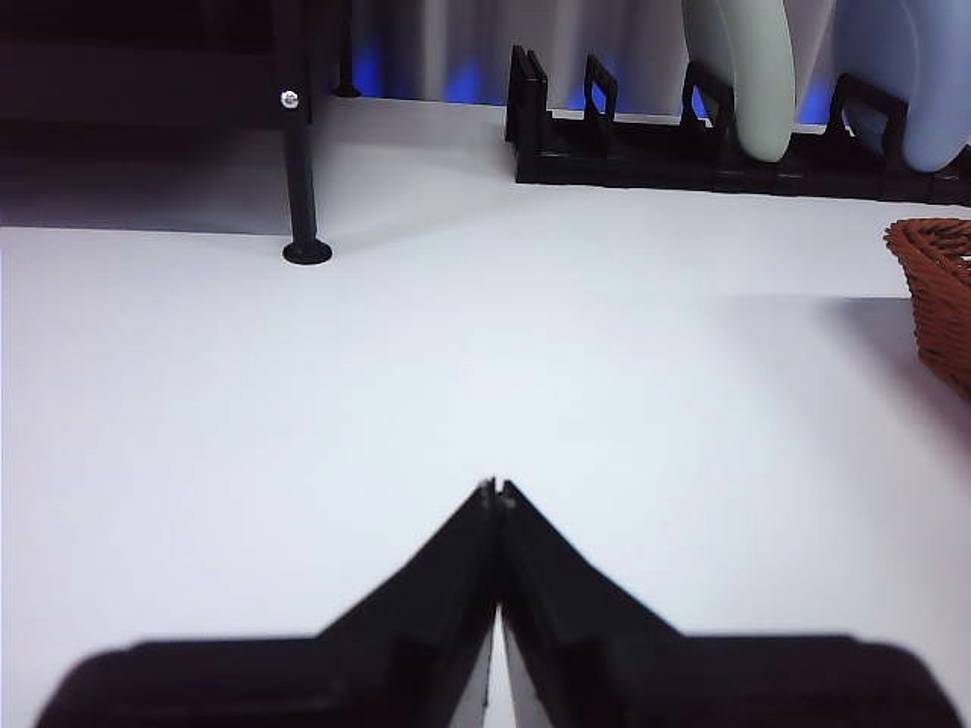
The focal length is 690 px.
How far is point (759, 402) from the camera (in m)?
0.334
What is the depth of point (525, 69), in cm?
53.8
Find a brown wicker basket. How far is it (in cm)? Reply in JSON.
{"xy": [932, 249], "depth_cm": 33.5}
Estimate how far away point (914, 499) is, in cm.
28.6
